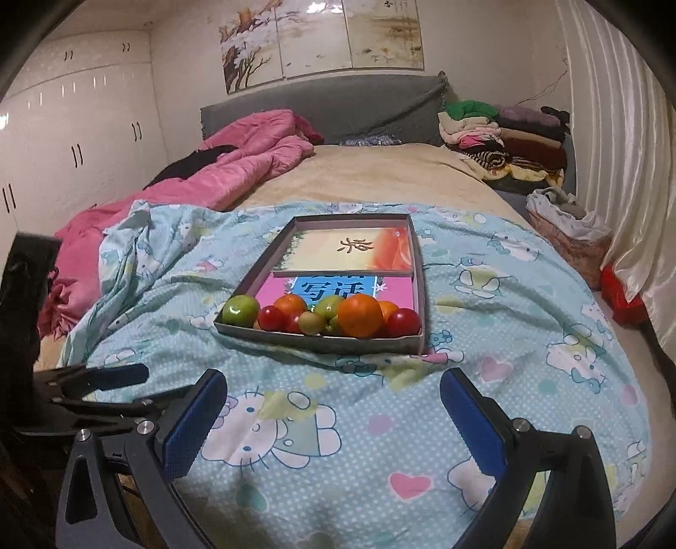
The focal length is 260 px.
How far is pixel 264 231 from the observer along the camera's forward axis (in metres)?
0.513

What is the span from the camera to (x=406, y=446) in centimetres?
17.6

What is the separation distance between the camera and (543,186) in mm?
1115

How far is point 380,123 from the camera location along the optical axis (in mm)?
1660

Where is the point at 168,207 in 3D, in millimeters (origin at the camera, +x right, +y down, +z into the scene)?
(-411, -218, 519)

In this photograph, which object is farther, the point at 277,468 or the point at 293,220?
the point at 293,220

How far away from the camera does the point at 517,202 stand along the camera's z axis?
1.197 metres

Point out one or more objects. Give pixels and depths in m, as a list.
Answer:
- blue cartoon-print blanket (296, 422): 0.211 m
- green apple (240, 310): 0.275 m
- shallow grey box (325, 341): 0.241 m
- pink quilt (236, 165): 0.826 m

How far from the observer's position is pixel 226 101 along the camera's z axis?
1.717 metres

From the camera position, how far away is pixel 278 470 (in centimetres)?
17.2

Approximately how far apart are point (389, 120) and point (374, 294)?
191.6 cm

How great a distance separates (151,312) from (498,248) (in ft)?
1.992

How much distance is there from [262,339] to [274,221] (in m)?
0.361

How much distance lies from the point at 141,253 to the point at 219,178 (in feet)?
1.418

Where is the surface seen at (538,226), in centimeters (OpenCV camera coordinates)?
(110.0, -37.8, 105.2)

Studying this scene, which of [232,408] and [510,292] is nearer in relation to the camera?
[232,408]

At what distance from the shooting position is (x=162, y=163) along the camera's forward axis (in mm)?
2094
